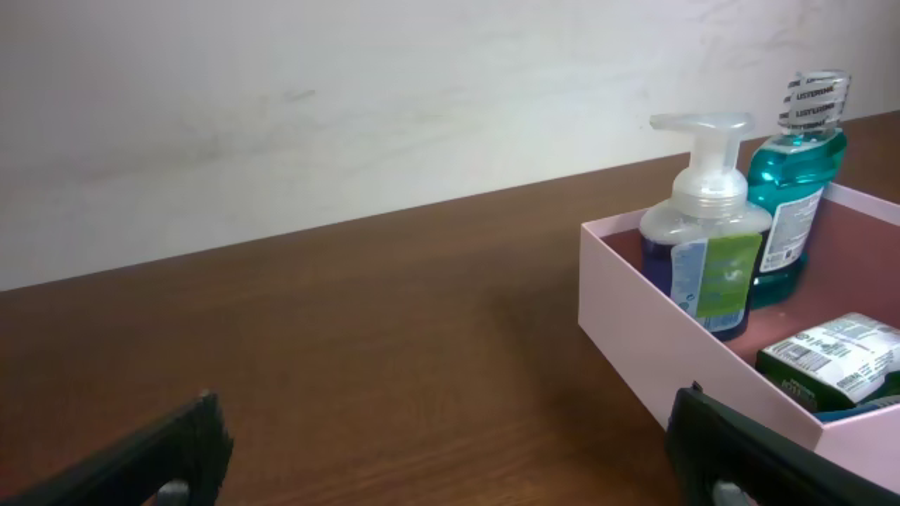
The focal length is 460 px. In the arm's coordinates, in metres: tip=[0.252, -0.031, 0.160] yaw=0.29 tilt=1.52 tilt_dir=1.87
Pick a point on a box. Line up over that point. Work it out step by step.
Box: pixel (664, 353)
Spot straight below the gripper: below the image
Offset right in the image: about 0.109 m
Offset up in the image: about 0.138 m
Image right, in the arm's axes = (cos(yaw), sin(yaw)) = (cos(0.29), sin(0.29)) = (0.958, 0.286)
Image up, in the arm's axes = (-sin(yaw), cos(yaw)) = (-0.286, 0.958)
Move = offset right * image right + offset up * image up = 0.109 * (0.958, 0.286) + 0.138 * (-0.286, 0.958) = (0.065, 0.163) m
New position = tip + move = (0.252, -0.031) + (0.065, 0.163) = (0.317, 0.132) m
Length of the move = sqrt(0.065^2 + 0.163^2) = 0.175 m
Lined up already (within 0.02 m)? 0.175 >= 0.02, so no
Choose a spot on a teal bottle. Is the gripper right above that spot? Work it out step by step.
Teal bottle: pixel (795, 163)
Spot straight below the gripper: below the image
Offset right in the image: about 0.223 m
Offset up in the image: about 0.227 m
Image right, in the arm's axes = (cos(yaw), sin(yaw)) = (cos(0.29), sin(0.29)) = (0.958, 0.286)
Image up, in the arm's axes = (-sin(yaw), cos(yaw)) = (-0.286, 0.958)
Move = offset right * image right + offset up * image up = 0.223 * (0.958, 0.286) + 0.227 * (-0.286, 0.958) = (0.149, 0.281) m
New position = tip + move = (0.252, -0.031) + (0.149, 0.281) = (0.401, 0.250) m
Length of the move = sqrt(0.149^2 + 0.281^2) = 0.318 m
Lined up (within 0.02 m)? 0.318 >= 0.02, so no
